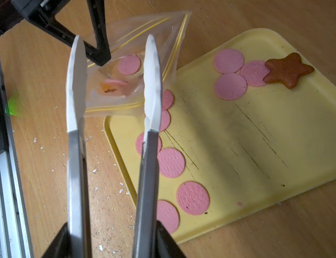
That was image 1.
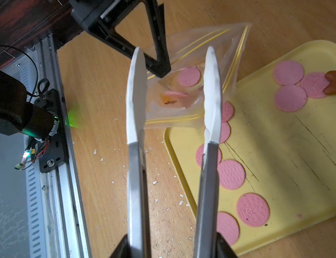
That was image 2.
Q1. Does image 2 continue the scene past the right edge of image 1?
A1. no

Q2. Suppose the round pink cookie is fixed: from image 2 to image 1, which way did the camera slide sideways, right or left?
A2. right

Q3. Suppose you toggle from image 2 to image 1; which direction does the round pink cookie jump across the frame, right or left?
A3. left

